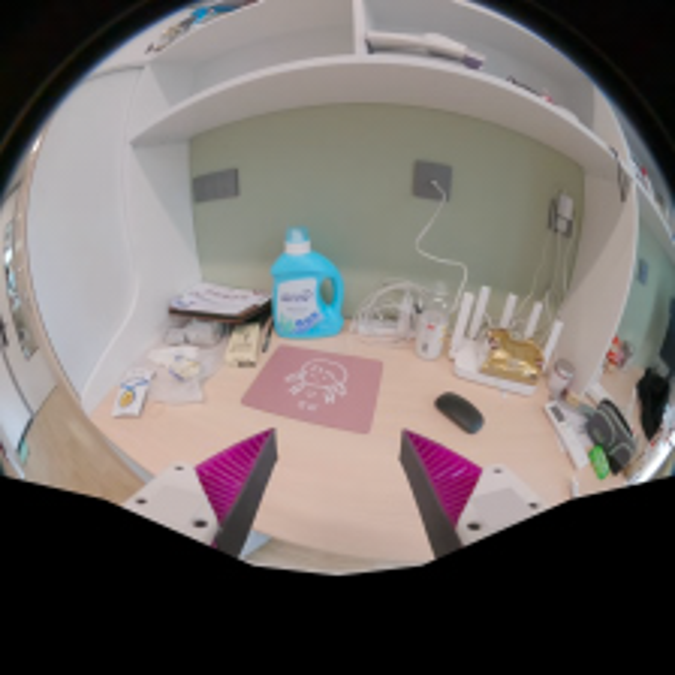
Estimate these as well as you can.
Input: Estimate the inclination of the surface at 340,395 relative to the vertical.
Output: approximately 89 degrees
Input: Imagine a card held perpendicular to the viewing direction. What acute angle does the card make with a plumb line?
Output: approximately 34 degrees
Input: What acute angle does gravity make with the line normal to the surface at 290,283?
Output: approximately 85 degrees
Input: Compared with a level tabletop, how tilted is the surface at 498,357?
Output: approximately 53 degrees
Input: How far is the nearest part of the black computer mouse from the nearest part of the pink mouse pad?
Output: approximately 11.5 centimetres
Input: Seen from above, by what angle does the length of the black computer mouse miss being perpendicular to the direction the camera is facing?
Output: approximately 60 degrees
